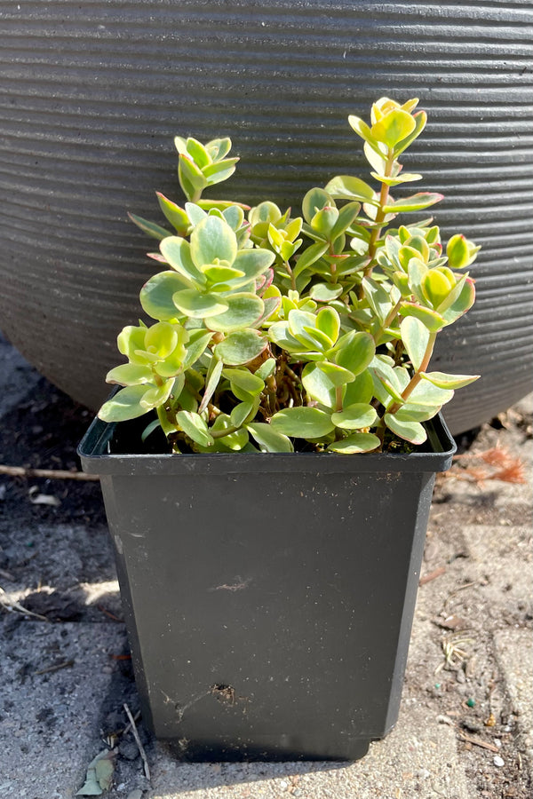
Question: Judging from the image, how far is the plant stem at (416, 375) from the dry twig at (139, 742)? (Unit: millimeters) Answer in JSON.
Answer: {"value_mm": 176}

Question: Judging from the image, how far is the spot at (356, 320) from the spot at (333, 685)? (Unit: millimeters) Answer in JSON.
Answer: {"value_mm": 131}

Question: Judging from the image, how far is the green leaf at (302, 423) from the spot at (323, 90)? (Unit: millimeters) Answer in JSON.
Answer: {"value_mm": 142}

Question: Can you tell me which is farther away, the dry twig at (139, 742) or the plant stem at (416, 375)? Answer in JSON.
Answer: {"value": "dry twig"}

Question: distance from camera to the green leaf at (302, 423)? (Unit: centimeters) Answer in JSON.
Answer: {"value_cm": 33.9}

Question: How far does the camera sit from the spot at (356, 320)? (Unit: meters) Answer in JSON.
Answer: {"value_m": 0.385}

